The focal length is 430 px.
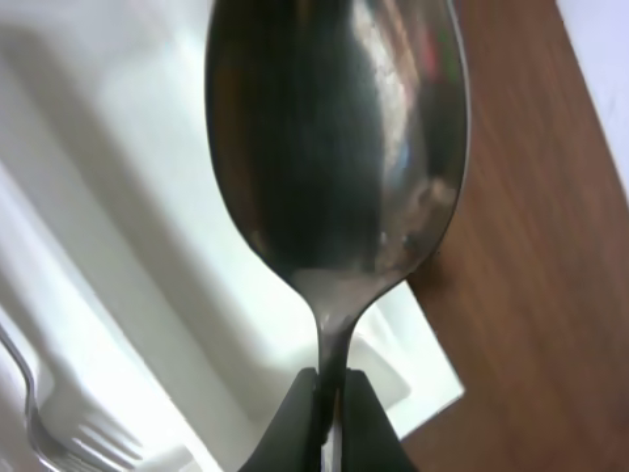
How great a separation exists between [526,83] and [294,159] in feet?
0.802

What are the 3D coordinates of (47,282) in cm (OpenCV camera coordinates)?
(-13.0, 2.3, 21.1)

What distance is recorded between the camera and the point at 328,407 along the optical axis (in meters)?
0.086

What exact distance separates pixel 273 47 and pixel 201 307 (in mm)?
167

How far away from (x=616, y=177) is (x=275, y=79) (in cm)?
30.2

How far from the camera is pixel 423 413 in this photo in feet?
0.693

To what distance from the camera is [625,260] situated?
29.9cm

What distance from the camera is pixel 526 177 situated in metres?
0.275

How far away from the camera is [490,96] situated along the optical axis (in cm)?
26.4

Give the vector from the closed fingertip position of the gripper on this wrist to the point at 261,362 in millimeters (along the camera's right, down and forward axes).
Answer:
(-32, 35, 142)

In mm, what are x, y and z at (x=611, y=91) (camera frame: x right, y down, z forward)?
(192, -93, 265)

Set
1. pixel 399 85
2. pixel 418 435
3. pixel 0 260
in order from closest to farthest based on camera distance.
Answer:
1. pixel 399 85
2. pixel 0 260
3. pixel 418 435

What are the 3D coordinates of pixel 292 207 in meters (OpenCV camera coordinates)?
(-0.004, -0.006, 0.089)

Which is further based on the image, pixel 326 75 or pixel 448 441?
pixel 448 441

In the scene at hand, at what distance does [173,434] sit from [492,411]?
0.656 ft

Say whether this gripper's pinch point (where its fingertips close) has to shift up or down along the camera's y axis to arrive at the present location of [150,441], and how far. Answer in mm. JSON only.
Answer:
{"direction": "down", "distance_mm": 74}

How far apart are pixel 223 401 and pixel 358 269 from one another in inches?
6.59

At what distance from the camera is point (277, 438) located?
0.064m

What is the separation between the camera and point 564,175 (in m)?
0.281

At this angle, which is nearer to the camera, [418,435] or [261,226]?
[261,226]

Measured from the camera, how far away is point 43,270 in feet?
0.692

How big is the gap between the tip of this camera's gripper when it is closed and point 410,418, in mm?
136

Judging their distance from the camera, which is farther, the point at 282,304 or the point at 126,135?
the point at 282,304

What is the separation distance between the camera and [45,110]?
20.2 centimetres

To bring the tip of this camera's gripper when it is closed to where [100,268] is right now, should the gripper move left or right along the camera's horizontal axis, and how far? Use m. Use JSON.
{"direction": "left", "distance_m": 0.097}

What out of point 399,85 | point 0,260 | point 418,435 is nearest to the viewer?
point 399,85

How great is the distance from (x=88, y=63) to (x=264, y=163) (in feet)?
0.546
